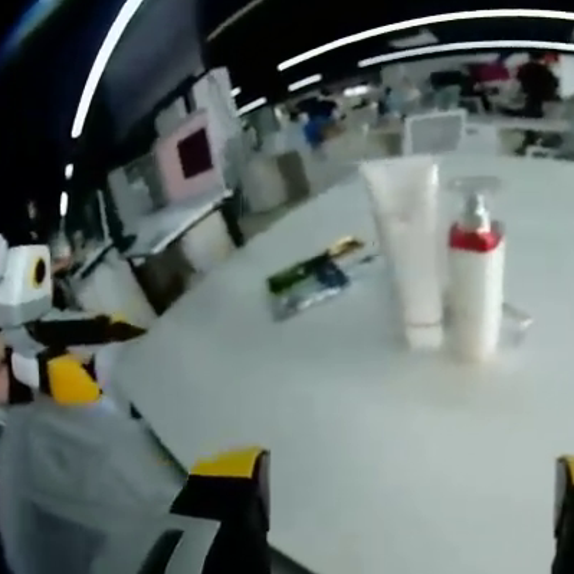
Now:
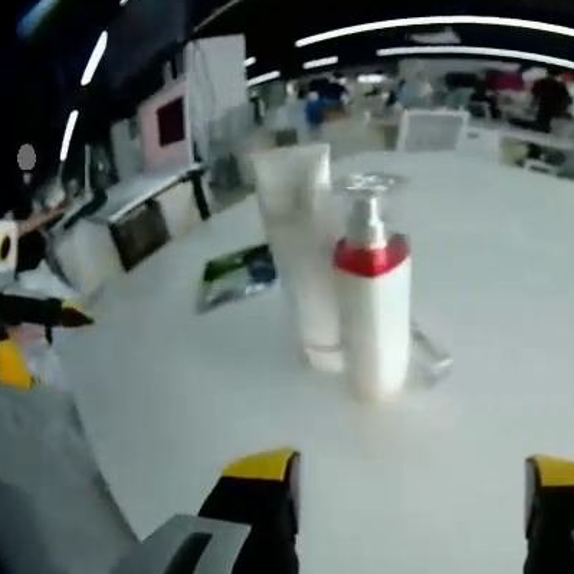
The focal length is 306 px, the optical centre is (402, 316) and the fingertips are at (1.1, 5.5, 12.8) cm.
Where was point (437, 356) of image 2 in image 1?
[520, 317]
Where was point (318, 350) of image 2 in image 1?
[421, 327]
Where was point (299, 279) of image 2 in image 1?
[409, 267]
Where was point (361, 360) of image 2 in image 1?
[468, 326]
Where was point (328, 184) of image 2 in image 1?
[438, 184]
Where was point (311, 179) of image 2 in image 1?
[424, 181]
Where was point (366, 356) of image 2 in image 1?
[472, 322]
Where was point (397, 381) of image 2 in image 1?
[494, 342]
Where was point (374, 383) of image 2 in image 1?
[479, 344]
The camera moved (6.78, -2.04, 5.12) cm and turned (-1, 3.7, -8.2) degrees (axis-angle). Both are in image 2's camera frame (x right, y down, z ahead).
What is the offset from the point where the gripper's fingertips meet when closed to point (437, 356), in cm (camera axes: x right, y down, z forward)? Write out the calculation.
Same point in image 1: (520, 317)
Lens distortion: too large to triangulate
Depth: about 27.6 cm
Right of the camera = (x - centre x) * depth / focal length = (437 - 402) * 27.6 / 306 = 3.2 cm
Down from the camera = (y - centre y) * depth / focal length = (356 - 316) * 27.6 / 306 = 3.6 cm
From the fingertips = (right, down, depth) - fingertips = (3.2, 3.6, 27.6) - (1.1, 5.5, 12.8) = (2.1, -1.9, 14.8) cm
Would closing now pinch that exact spot? no
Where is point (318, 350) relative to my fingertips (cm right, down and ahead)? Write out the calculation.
Same point in image 1: (421, 327)
Lens distortion: small
Without the rotation = (421, 327) rotated by (1, -3.7, 8.2) degrees = (400, 323)
Parallax in x = 400 - 318 = 82 px
Pixels from centre = 400 - 402 = -2 px
Depth = (focal length * move right - pixels from centre * move ahead) / parallax = (306 * 6.78 - (-2) * 5.12) / 82 = (2074.68 - (-10.24)) / 82 = 2084.92 / 82 = 25.4 cm
Right of the camera: about -7.2 cm
Down from the camera: about 2.9 cm
From the fingertips = (right, down, depth) - fingertips = (-7.2, 2.9, 25.4) - (1.1, 5.5, 12.8) = (-8.3, -2.6, 12.6) cm
Would closing now pinch that exact spot? no
